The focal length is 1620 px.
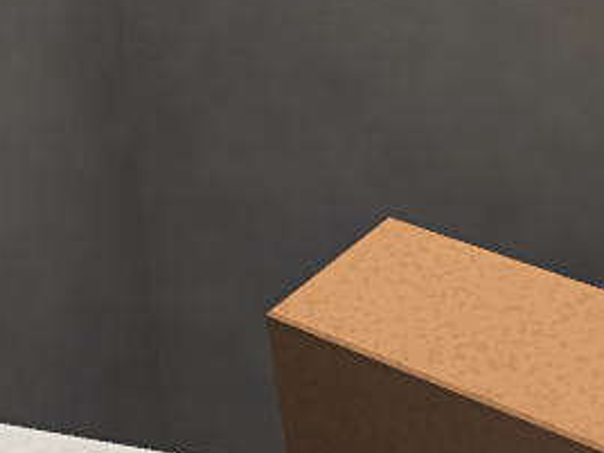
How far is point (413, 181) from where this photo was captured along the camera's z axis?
0.407 m

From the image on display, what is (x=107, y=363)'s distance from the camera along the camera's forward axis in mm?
429

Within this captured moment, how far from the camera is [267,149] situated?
16.29 inches

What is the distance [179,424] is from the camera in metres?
0.485

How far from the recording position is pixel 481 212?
40.8cm
